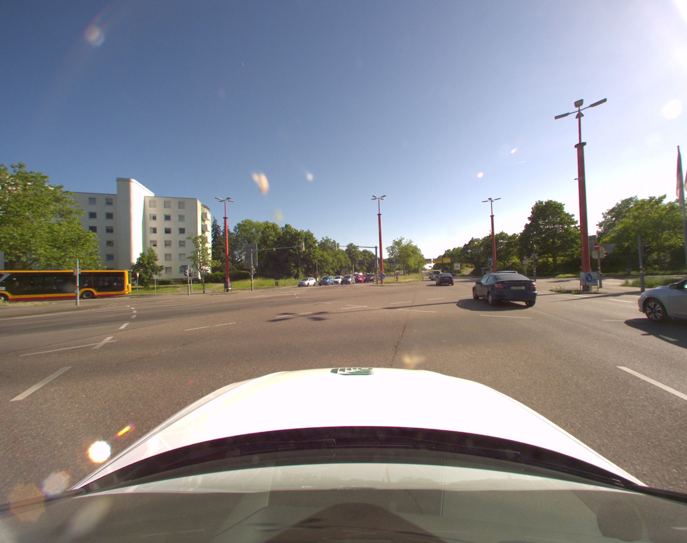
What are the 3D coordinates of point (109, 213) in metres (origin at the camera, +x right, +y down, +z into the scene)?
(-48.06, -11.16, 51.61)

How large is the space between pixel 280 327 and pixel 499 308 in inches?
325

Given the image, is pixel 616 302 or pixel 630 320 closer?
pixel 630 320

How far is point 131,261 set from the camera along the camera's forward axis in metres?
48.9

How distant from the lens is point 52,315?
13492 mm

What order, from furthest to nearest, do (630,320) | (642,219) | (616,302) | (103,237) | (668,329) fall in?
1. (103,237)
2. (642,219)
3. (616,302)
4. (630,320)
5. (668,329)

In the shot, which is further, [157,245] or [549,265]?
[157,245]

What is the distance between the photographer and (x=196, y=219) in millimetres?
55907

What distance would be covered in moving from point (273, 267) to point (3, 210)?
3629cm

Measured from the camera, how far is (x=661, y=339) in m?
5.30

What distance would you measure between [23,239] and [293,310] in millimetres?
38514

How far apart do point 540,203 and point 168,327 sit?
200 ft

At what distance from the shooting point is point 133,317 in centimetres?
1084

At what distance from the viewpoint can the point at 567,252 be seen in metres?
47.7

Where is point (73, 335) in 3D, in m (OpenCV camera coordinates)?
(-7.92, 1.86, 7.40)

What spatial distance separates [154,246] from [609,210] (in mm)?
98921

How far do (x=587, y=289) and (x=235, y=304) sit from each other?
22.9 m

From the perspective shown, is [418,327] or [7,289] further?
[7,289]

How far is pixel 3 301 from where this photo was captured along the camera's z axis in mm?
20669

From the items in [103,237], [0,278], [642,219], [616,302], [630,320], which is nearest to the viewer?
[630,320]

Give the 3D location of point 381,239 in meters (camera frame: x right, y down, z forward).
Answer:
(4.82, -4.46, 37.58)

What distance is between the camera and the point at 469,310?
9630mm

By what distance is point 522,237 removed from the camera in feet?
163
